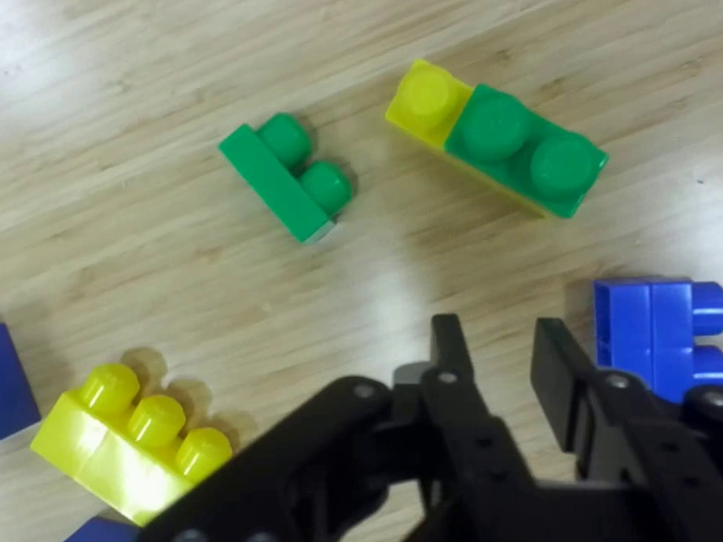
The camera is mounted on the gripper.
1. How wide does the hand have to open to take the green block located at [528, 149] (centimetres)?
Around 3.2 centimetres across.
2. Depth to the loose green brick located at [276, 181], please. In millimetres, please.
The depth is 282 millimetres.
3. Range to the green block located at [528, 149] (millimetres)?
Estimated at 242 millimetres.
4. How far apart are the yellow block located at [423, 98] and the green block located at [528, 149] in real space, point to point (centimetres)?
Somewhere around 5.0 centimetres.
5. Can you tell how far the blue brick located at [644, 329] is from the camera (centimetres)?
27.4 centimetres or so.
